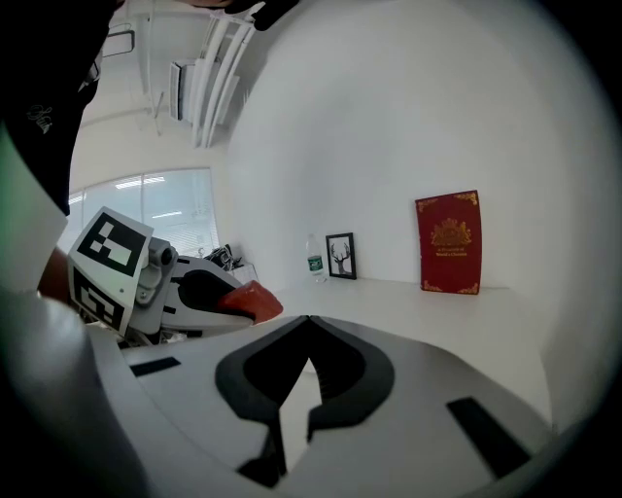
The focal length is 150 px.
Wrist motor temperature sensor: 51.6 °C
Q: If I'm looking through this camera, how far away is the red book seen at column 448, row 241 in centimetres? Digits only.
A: 31.1
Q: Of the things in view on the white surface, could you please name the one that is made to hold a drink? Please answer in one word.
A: Bottle
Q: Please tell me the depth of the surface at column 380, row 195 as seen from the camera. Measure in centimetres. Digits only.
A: 48.1
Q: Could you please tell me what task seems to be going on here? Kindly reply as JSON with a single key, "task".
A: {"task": "handling items on a white tabletop with a gripper"}
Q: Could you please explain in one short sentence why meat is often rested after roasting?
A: Resting lets the juices settle back through the meat so it stays moist when cut.
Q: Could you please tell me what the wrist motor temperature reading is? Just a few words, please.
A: 51.6 °C
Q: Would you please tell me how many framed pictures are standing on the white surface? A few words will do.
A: One framed picture
